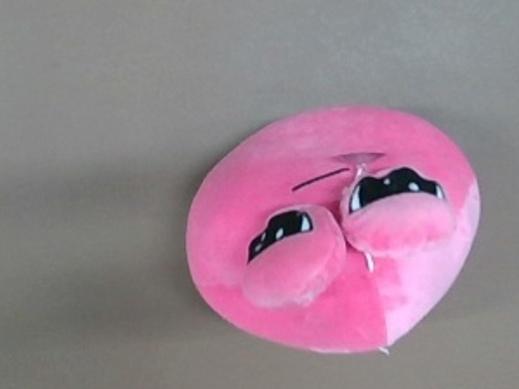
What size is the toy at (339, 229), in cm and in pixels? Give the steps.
Real size: about 17.5 cm
Edges: (188, 229), (474, 229)
Size in the image = 474 - 188 = 286 px
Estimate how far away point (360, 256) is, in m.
0.348
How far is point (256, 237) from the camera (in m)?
0.358
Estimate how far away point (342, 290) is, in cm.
35.8
